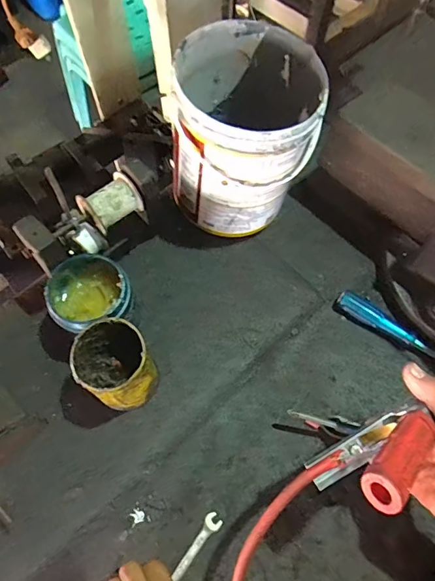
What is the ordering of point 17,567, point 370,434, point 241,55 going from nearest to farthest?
1. point 370,434
2. point 17,567
3. point 241,55

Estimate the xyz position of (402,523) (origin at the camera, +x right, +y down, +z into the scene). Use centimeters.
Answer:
(20.5, 25.9, 47.6)

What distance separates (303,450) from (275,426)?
0.04 metres

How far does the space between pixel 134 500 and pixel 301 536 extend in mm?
188

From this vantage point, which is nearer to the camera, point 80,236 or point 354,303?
point 80,236

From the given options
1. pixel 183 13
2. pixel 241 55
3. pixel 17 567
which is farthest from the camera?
pixel 183 13

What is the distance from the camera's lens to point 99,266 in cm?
52.6

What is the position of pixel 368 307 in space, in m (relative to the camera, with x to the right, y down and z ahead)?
(0.195, 0.022, 0.552)

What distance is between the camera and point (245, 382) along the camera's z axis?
1.756ft

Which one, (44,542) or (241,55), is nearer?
(44,542)

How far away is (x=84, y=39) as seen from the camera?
2.800 ft

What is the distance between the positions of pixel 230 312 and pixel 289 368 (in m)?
0.10

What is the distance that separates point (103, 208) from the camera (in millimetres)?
487

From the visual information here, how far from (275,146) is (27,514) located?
0.48m

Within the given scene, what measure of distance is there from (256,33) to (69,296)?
1.267 ft

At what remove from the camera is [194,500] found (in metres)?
0.48

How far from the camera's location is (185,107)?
17.67 inches

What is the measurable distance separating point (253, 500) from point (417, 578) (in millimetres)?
192

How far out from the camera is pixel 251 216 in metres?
0.58

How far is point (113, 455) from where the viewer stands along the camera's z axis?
19.22 inches

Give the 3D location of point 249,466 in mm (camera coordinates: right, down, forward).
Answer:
(36, 202, 491)

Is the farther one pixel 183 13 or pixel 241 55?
pixel 183 13

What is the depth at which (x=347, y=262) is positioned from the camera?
1.984ft
